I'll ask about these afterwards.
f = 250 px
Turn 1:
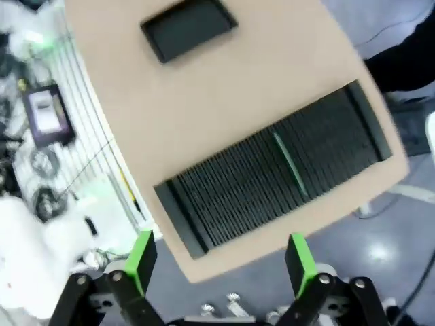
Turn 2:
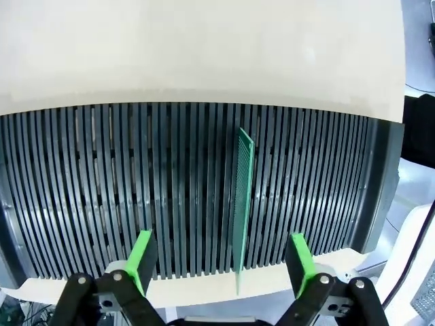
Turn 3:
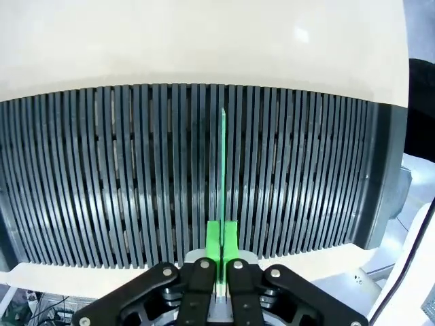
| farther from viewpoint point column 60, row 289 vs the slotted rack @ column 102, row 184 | Point column 60, row 289 |
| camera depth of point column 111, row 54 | 19.0 cm |
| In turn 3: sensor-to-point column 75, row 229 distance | 20.6 cm |
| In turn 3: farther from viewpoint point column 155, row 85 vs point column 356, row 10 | Point column 356, row 10 |
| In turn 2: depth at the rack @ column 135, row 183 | 20.4 cm |
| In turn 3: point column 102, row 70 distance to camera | 19.3 cm |
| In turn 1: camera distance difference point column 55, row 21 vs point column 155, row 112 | 15.2 cm |
